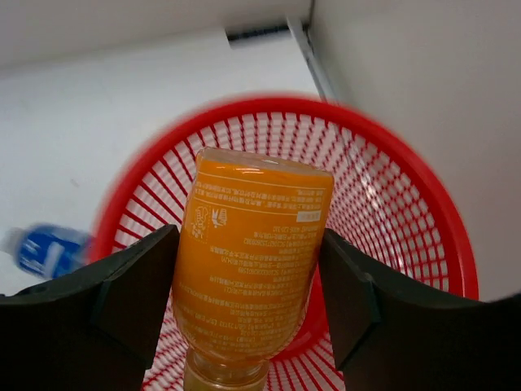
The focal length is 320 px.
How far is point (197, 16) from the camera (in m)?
0.517
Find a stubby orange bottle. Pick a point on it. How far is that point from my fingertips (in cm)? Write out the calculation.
Where the fingertips would meet: at (247, 235), depth ~ 14.9 cm
Stubby orange bottle: at (253, 270), depth ~ 10.8 cm
Forward = object depth - fingertip depth = 10.8 - 14.9 = -4.1 cm
Right of the fingertips ~ 0.4 cm
Down from the fingertips ~ 0.7 cm
Distance = sqrt(forward**2 + right**2 + down**2) = sqrt((-4.1)**2 + 0.4**2 + 0.7**2) = 4.2 cm
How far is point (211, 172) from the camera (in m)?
0.108
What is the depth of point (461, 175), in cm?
34.5
